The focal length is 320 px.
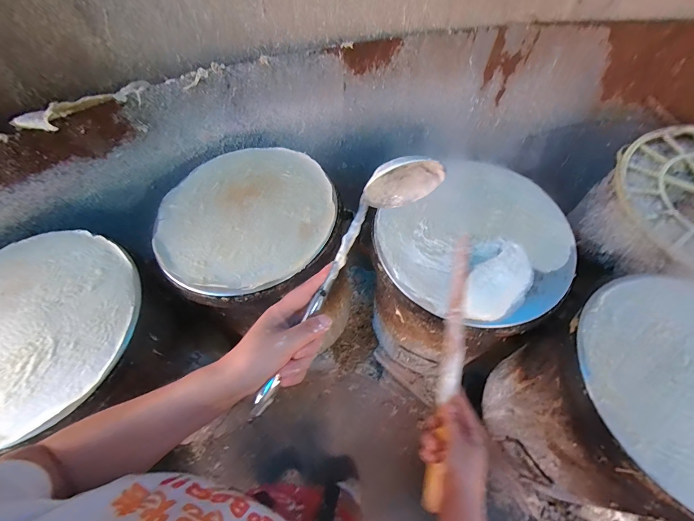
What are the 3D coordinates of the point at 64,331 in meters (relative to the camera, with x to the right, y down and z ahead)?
(-0.489, 0.122, 0.557)

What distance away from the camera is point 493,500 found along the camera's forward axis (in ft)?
3.66

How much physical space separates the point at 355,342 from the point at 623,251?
97.6 centimetres

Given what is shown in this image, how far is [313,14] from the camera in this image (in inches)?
28.93

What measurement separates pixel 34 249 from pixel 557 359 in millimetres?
1031

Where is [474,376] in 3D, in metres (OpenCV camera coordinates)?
(0.514, 0.466, 1.297)

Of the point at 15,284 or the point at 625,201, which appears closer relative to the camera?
the point at 15,284

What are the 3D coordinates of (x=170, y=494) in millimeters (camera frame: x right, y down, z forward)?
(-154, 204, 281)

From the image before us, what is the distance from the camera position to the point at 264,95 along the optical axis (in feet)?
2.55

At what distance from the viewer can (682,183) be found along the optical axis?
0.75 meters

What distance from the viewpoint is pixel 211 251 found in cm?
61.8

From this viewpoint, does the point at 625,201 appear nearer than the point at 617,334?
No

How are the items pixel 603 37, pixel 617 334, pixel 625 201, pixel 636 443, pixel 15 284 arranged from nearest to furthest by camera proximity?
1. pixel 636 443
2. pixel 617 334
3. pixel 15 284
4. pixel 625 201
5. pixel 603 37

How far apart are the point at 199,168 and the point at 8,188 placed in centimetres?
40.4

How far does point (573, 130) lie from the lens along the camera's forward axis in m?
0.96

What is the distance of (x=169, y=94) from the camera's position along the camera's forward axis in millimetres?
691

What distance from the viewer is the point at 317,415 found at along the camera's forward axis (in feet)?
4.31

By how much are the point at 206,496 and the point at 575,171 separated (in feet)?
4.11

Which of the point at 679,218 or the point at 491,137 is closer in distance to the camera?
the point at 679,218

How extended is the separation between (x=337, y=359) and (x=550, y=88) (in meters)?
1.03

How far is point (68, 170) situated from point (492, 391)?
1.19 m

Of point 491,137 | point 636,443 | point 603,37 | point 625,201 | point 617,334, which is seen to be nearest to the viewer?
point 636,443

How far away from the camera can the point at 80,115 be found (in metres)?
0.66
